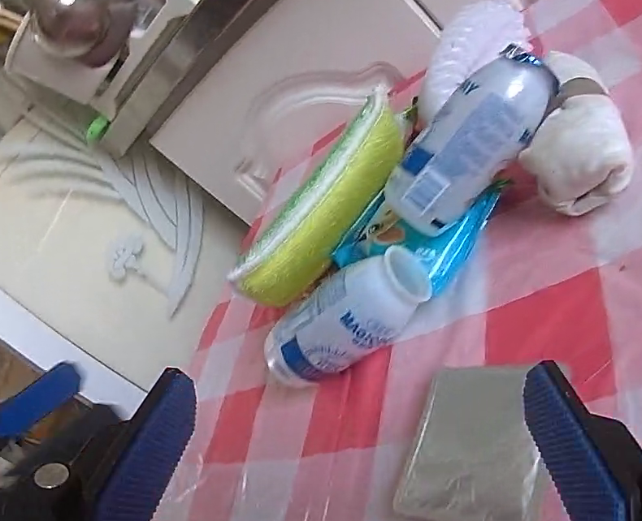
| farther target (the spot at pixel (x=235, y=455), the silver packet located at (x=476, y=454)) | The spot at pixel (x=235, y=455) |
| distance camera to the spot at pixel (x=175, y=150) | 63.9 cm |
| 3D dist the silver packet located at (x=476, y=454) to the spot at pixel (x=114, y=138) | 61.4 cm |
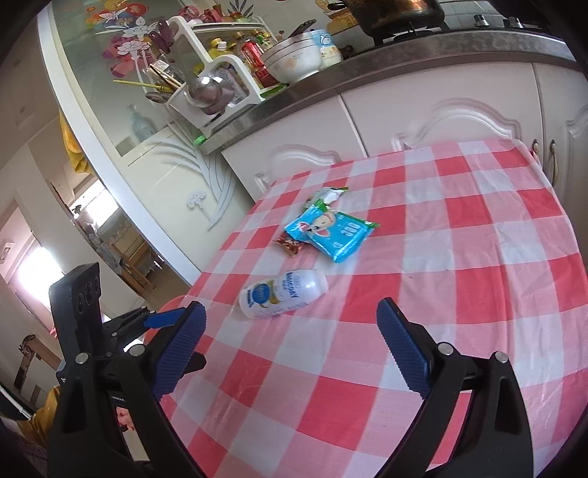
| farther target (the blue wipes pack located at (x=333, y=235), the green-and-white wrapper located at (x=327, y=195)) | The green-and-white wrapper |
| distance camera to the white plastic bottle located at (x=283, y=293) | 22.1 cm |
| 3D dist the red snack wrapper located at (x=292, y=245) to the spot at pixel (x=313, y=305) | 10.7 cm |
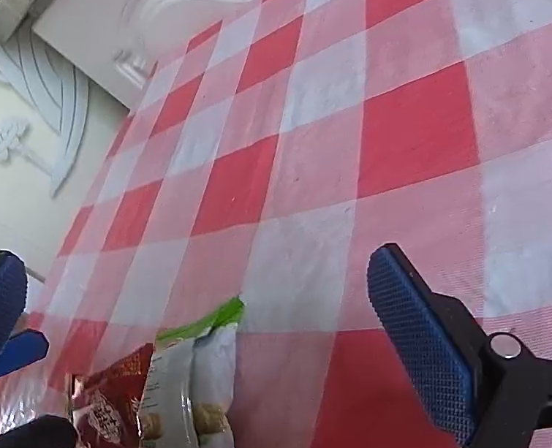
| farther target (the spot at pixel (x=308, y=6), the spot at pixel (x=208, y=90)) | The spot at pixel (x=208, y=90) |
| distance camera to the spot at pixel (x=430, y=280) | 14.7 cm |
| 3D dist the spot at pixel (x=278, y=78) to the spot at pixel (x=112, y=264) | 17.3 cm |
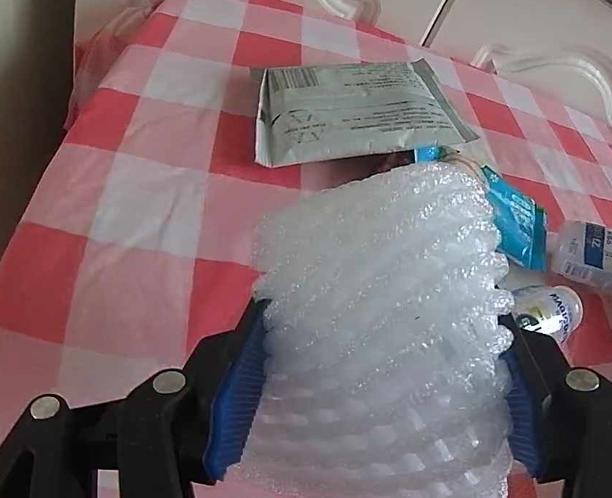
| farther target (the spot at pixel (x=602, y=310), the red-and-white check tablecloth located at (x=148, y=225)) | The spot at pixel (x=602, y=310) |
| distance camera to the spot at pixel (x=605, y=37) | 39.3 cm |
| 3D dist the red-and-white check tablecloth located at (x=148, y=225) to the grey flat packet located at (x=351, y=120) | 13.8 cm |
